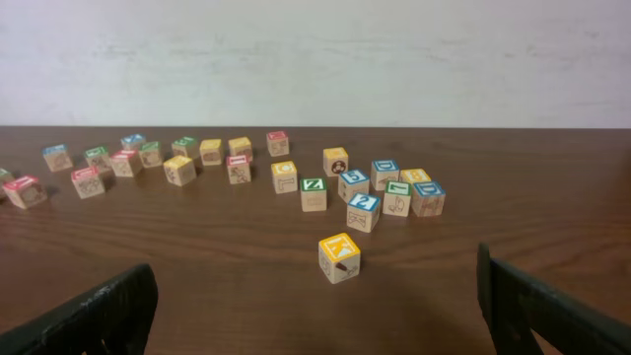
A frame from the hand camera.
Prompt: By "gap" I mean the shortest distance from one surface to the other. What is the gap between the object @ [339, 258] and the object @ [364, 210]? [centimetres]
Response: 4.8

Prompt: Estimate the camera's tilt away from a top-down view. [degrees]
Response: 58

